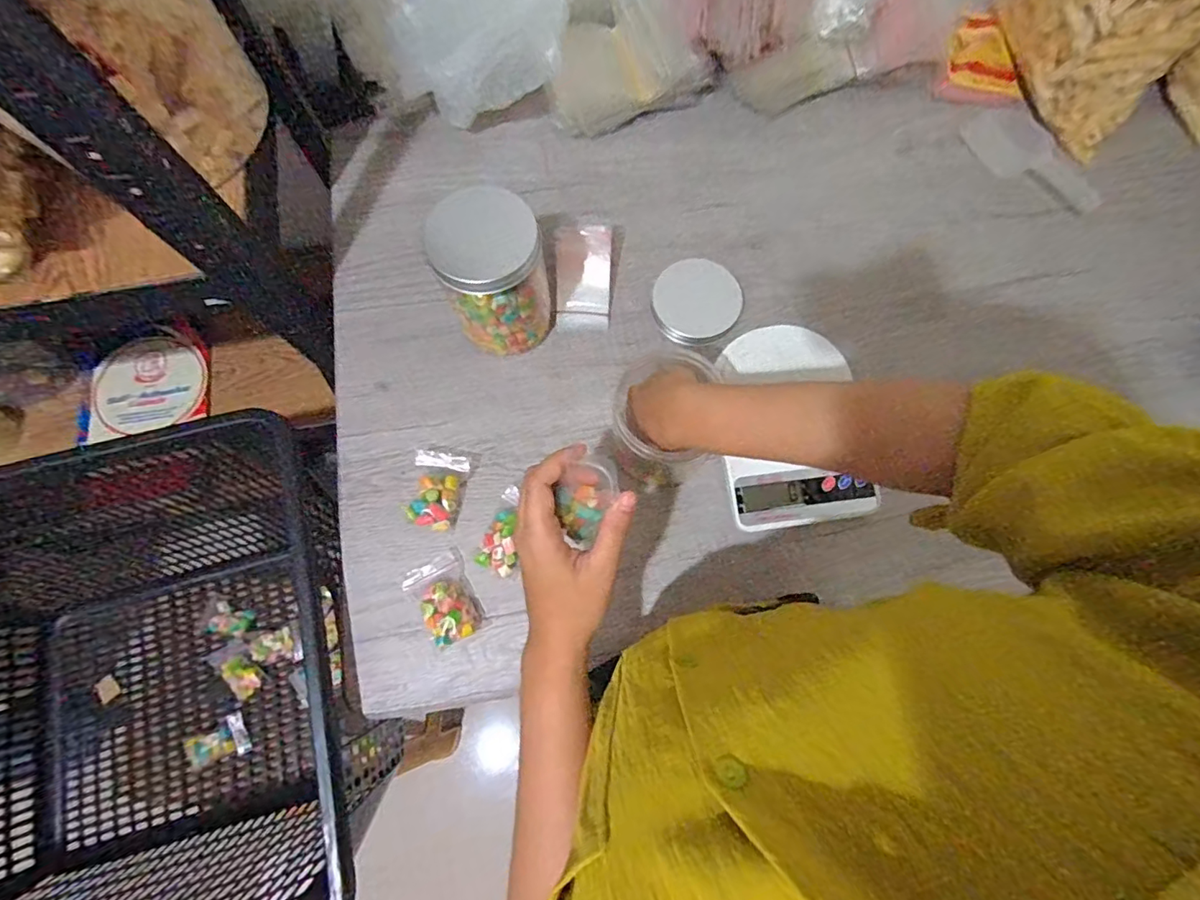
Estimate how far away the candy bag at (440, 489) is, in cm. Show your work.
Opposite edges: (448, 450), (428, 529)
True size ≈ 7.4 cm
Apparent size = √((448 − 428)² + (529 − 450)²) = 81 px
Focal length ≈ 540 px
Depth = focal length × true size ÷ apparent size = 540 × 7.4 ÷ 81 = 49.3 cm
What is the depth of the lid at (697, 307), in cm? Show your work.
Opposite edges: (651, 302), (743, 302)
True size ≈ 9.1 cm
Apparent size = 743 − 651 = 92 px
Depth = focal length × true size ÷ apparent size = 540 × 9.1 ÷ 92 = 53.4 cm
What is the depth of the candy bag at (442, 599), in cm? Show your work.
Opposite edges: (426, 563), (464, 639)
True size ≈ 7.1 cm
Apparent size = √((464 − 426)² + (639 − 563)²) = 85 px
Depth = focal length × true size ÷ apparent size = 540 × 7.1 ÷ 85 = 45.1 cm
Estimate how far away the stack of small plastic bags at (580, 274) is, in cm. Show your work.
Opposite edges: (579, 219), (579, 329)
True size ≈ 10.8 cm
Apparent size = 329 − 219 = 110 px
Depth = focal length × true size ÷ apparent size = 540 × 10.8 ÷ 110 = 53.0 cm
